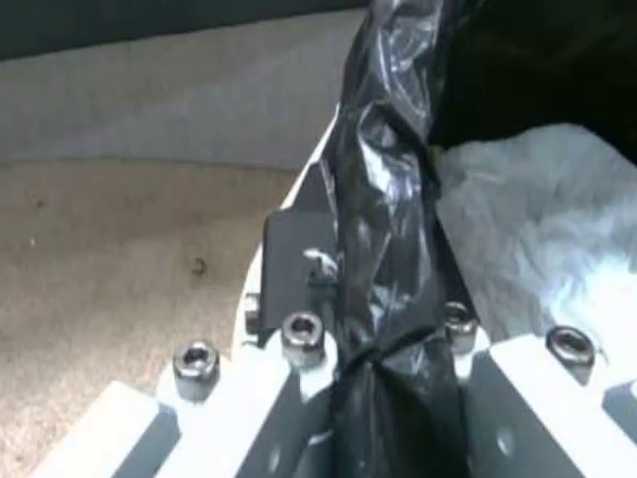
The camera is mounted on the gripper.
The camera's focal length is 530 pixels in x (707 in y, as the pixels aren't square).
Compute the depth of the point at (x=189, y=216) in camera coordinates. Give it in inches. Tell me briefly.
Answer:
Somewhere near 23.4 in.
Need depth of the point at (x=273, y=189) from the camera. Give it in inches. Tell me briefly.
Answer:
24.6 in from the camera.
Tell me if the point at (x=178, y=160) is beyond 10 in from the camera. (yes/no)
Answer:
yes
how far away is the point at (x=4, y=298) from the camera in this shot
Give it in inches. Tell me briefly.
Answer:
I'd say 20.7 in.
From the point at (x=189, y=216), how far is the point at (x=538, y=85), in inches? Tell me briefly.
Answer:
That's roughly 17.6 in.
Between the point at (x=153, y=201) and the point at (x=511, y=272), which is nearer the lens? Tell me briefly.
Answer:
The point at (x=511, y=272), it seems.
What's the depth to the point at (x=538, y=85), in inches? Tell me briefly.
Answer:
Roughly 8.5 in from the viewpoint.
